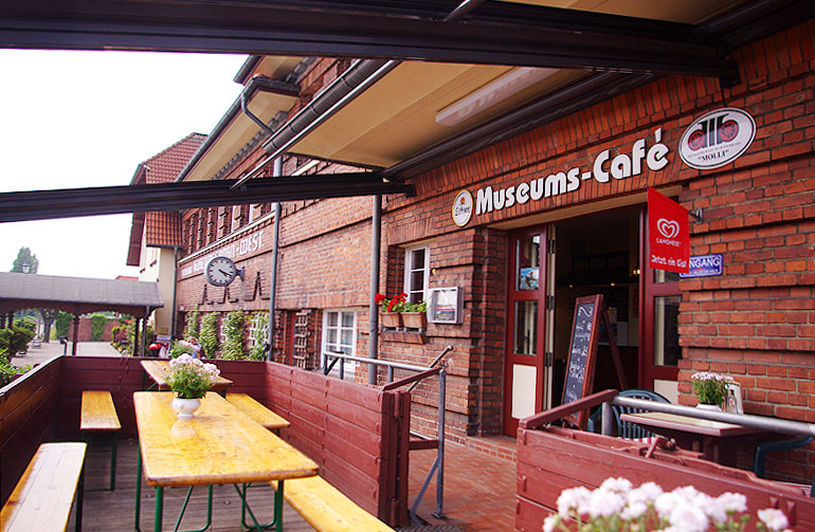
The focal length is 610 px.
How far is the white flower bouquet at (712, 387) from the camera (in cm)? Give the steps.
Opposite edges: (690, 381), (734, 381)
Physical span ~ 29.5 cm
Span in the image = 734 - 690 = 44 px
Depth = focal length * physical span / span in the image = 610 * 29.5 / 44 = 409.0 cm
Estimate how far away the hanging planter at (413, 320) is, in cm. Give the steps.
Opposite edges: (401, 320), (426, 320)
Physical span ~ 31.5 cm
Span in the image = 426 - 401 = 25 px
Depth = focal length * physical span / span in the image = 610 * 31.5 / 25 = 768.6 cm
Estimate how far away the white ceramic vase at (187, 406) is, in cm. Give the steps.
Opposite edges: (171, 405), (200, 405)
Physical span ~ 20.4 cm
Span in the image = 200 - 171 = 29 px
Depth = focal length * physical span / span in the image = 610 * 20.4 / 29 = 429.1 cm
